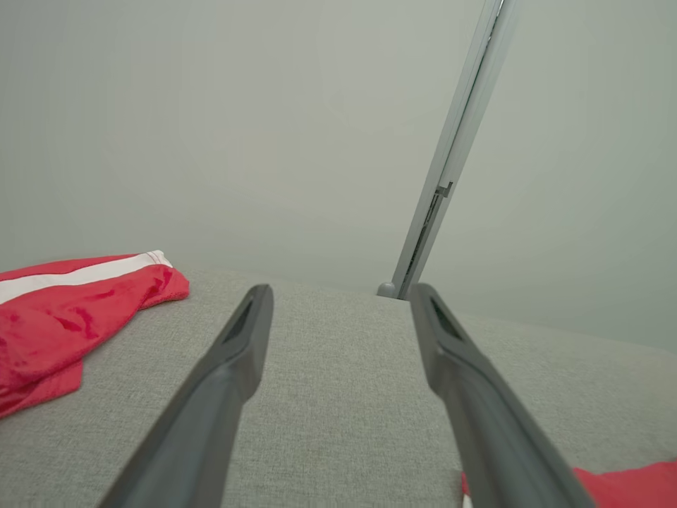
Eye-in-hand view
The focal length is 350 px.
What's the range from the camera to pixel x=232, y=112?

Roughly 65.8 cm.

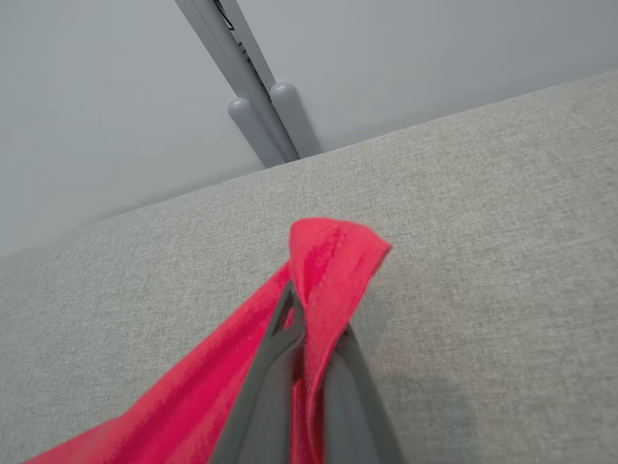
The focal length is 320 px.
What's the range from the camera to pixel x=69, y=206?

Roughly 66.7 cm.

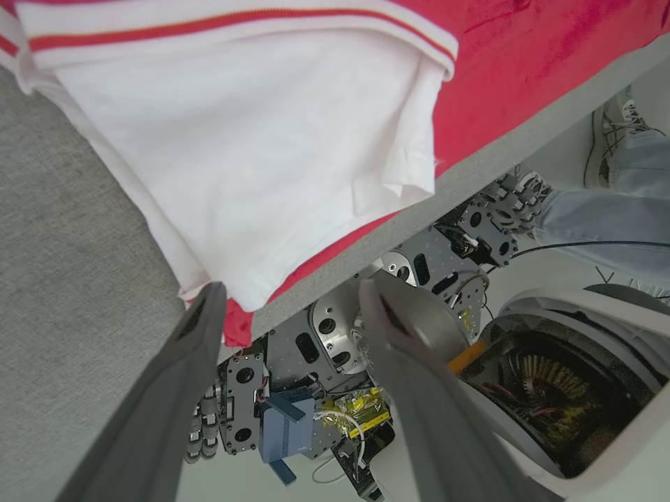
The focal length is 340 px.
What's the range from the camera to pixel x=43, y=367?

Roughly 14.7 cm.

